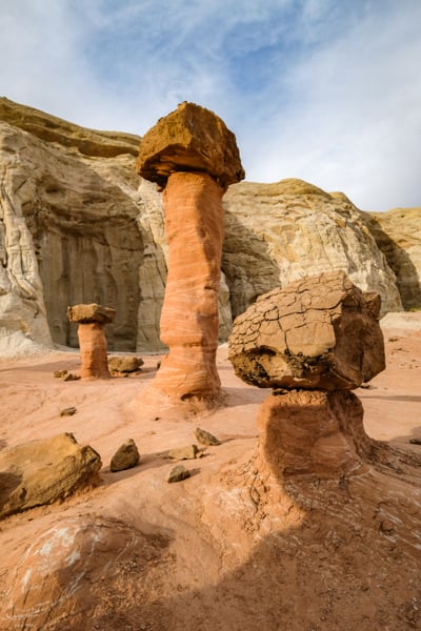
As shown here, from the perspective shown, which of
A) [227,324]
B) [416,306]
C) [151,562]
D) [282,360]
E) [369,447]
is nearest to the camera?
[151,562]

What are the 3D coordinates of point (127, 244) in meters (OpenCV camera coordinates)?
(-5.13, -4.41, 20.03)

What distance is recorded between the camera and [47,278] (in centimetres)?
1778

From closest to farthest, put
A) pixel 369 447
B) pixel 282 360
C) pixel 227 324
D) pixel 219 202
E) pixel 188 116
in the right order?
pixel 282 360 → pixel 369 447 → pixel 188 116 → pixel 219 202 → pixel 227 324

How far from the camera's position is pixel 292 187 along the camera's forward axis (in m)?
23.7

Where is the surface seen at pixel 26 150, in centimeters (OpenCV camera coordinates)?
(-959, -860, 1683)

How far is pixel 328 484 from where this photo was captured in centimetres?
201

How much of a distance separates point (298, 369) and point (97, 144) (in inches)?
951

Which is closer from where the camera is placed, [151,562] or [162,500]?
[151,562]

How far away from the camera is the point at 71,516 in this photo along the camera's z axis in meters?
1.90

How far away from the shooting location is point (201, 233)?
5.78 m

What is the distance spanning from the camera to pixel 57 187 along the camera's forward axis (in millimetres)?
18484

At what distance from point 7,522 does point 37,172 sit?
19.0 m

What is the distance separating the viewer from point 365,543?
5.65 feet

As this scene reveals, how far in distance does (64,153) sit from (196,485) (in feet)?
74.7

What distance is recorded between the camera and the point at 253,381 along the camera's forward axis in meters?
2.38

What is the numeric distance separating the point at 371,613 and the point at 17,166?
19.6 m

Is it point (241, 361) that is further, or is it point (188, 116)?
point (188, 116)

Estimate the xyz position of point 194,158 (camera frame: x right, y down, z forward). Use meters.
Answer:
(-0.27, -2.65, 5.42)

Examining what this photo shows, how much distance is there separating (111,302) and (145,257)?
352cm

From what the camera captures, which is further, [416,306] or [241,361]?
[416,306]

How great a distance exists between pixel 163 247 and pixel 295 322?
17.8 meters

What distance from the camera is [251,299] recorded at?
2173 centimetres
